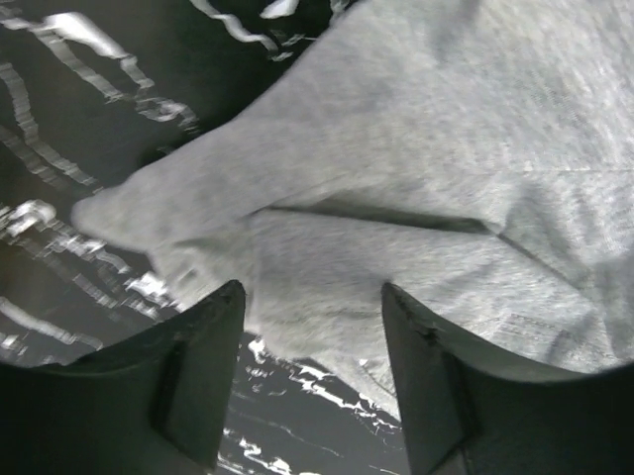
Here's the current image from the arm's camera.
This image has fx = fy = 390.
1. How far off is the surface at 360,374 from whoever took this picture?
Around 217mm
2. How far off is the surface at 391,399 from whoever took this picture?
Around 227mm
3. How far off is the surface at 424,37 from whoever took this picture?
Around 112mm
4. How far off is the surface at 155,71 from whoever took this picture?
Around 148mm
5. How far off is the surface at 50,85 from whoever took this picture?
Around 156mm
